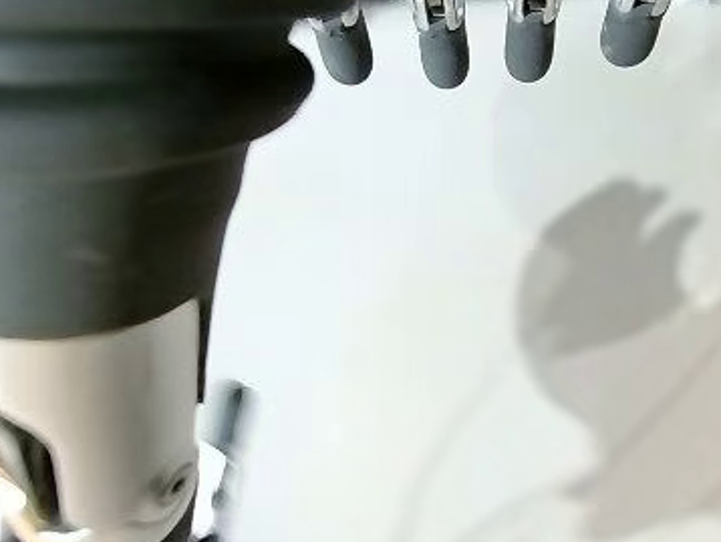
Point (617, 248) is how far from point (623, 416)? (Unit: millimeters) 126
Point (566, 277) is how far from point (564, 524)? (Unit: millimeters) 181
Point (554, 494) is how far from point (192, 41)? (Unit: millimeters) 462
